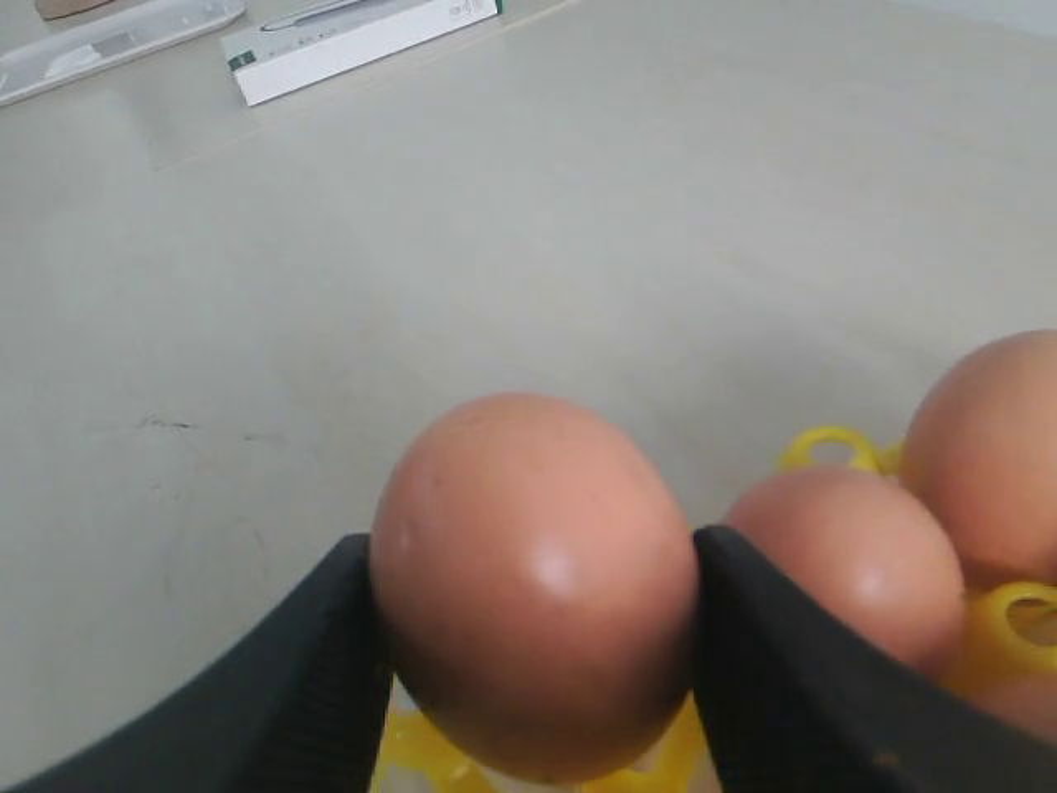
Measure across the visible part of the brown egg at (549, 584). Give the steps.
Actual size ≈ 3.9 cm
Endpoints: (388, 631), (691, 544)
Size in the image = √((691 − 388)² + (631 − 544)²) = 315 px
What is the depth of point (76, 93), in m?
0.700
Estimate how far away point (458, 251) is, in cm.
36.3
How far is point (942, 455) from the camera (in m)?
0.150
